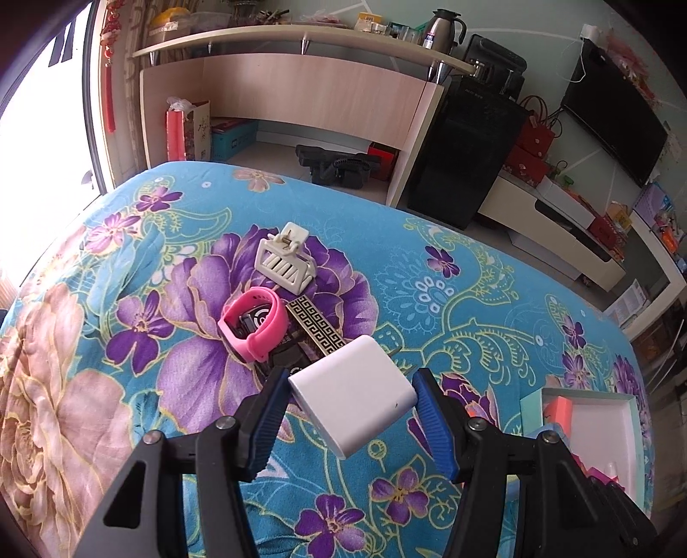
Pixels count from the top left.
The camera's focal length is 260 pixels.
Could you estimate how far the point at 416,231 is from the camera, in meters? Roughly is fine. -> 0.31
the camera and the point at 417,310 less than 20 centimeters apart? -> no
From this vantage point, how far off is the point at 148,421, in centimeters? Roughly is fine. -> 13
